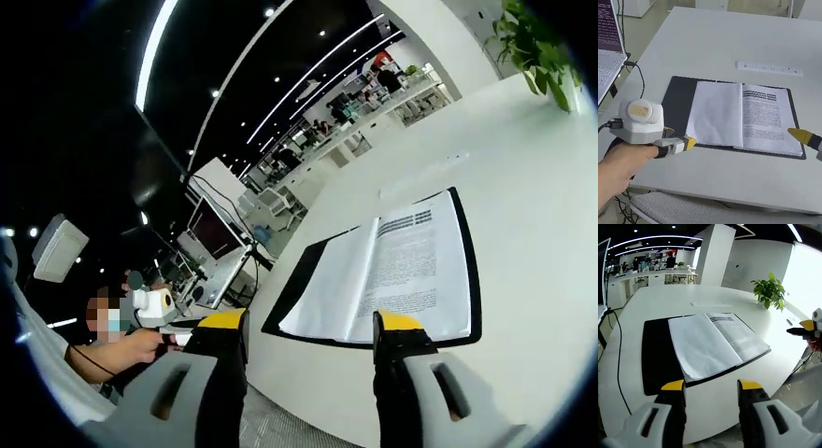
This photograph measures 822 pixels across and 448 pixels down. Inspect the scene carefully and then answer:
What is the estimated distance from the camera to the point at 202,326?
8.2cm

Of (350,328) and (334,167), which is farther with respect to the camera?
(334,167)

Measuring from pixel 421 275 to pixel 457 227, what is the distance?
107 millimetres

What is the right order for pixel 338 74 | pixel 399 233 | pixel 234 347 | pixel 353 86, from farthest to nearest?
pixel 338 74, pixel 353 86, pixel 399 233, pixel 234 347

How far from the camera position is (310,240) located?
0.691 metres

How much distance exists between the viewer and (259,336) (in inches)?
17.86

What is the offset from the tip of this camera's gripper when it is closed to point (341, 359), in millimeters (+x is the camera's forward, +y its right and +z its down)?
(126, 49, 140)

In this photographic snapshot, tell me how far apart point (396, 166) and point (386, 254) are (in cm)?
42.1

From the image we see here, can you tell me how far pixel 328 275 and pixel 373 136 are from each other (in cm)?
222.2

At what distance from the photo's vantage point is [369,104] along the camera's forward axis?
3.445m

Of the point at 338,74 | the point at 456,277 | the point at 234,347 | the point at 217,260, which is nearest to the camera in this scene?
the point at 234,347

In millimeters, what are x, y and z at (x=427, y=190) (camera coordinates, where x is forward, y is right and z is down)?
(404, 285, -90)

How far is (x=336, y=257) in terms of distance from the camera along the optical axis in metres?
0.489

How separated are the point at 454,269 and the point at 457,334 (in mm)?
95

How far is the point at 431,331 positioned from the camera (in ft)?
0.590

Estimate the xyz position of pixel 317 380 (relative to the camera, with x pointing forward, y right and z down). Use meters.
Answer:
(0.244, 0.016, 0.241)

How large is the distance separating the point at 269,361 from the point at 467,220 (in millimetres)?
476

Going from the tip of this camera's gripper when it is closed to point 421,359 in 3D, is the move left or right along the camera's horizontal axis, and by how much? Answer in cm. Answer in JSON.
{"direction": "right", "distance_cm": 4.0}

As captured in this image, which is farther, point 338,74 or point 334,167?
point 338,74

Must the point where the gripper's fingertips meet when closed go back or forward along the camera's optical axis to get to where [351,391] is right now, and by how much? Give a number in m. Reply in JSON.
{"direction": "forward", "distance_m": 0.069}

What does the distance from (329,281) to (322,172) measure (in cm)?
248.8

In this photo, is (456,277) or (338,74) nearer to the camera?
(456,277)

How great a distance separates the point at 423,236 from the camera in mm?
307

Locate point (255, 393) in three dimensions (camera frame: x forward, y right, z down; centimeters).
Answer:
(29.0, -10.6, 34.1)

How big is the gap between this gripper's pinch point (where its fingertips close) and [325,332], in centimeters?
22.7

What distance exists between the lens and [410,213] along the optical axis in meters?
0.377

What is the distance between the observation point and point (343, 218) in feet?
2.105
